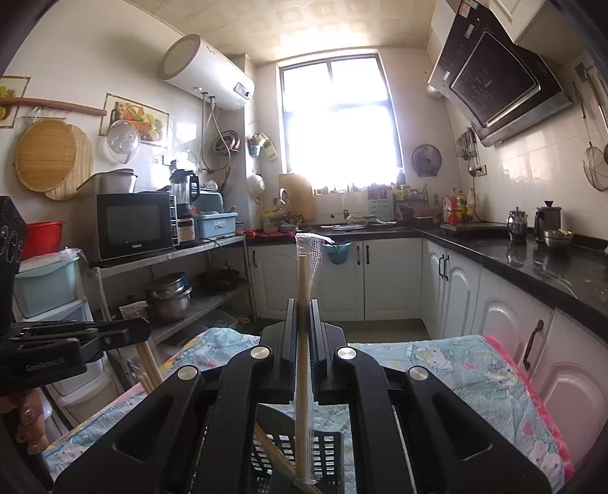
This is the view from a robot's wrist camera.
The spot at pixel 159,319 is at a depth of 100 cm.
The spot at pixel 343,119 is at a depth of 202 cm.
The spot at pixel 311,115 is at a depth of 209 cm.
